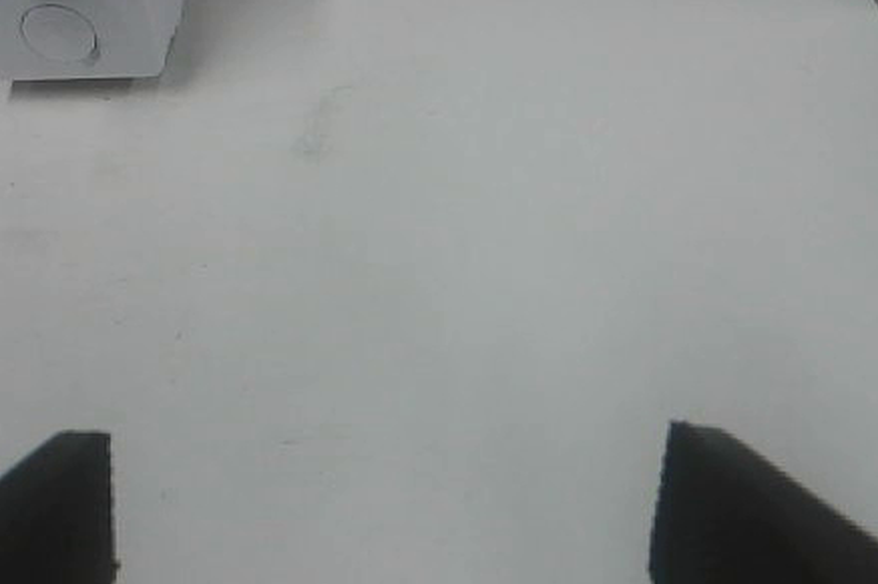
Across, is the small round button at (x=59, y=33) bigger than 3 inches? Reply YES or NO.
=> NO.
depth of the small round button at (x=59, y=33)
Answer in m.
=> 0.493 meters.
